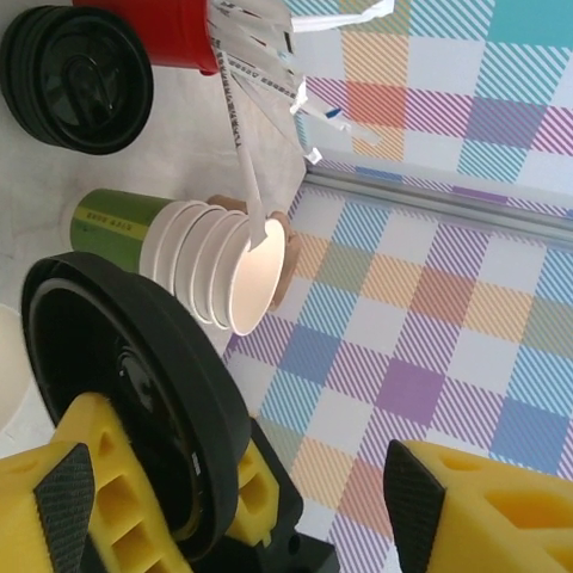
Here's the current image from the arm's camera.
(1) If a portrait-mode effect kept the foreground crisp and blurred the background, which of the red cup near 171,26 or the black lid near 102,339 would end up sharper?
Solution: the black lid
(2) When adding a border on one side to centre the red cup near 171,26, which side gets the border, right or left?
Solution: left
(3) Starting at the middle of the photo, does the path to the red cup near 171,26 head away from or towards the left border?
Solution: towards
